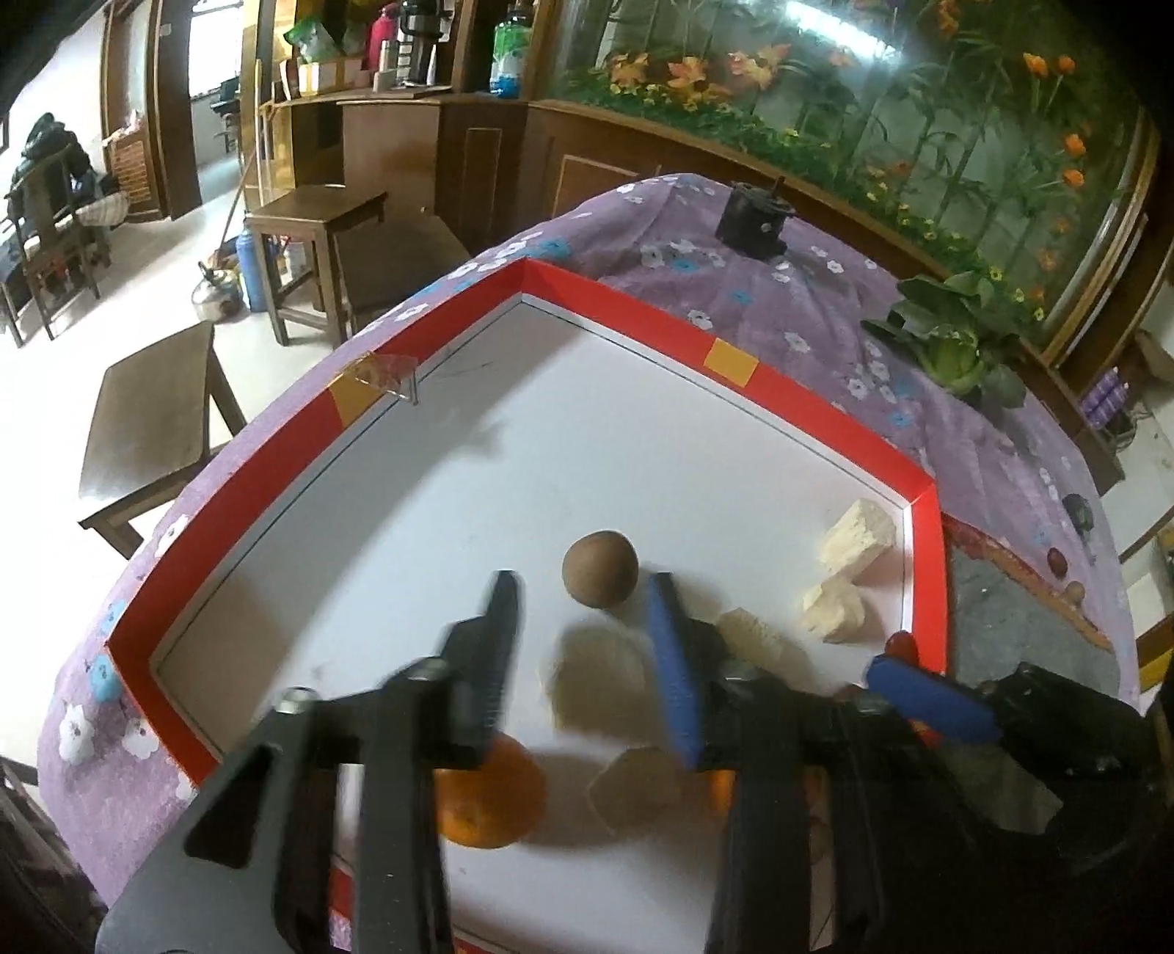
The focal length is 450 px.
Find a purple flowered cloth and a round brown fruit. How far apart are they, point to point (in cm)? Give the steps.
Purple flowered cloth: pixel (793, 294), depth ≈ 34.5 cm
Round brown fruit: pixel (600, 569), depth ≈ 12.6 cm
Gap in the image plane ≈ 26.2 cm
Depth gap = 34.5 − 12.6 = 21.9 cm
Distance = √(gap in the image plane² + depth gap²) = √(26.2² + 21.9²) = 34.1 cm
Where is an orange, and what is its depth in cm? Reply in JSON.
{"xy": [489, 797], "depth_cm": 8.2}
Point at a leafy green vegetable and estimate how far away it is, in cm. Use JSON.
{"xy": [954, 338], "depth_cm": 26.2}
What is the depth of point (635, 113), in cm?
93.1
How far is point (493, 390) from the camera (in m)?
0.194
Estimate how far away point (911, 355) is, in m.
0.338
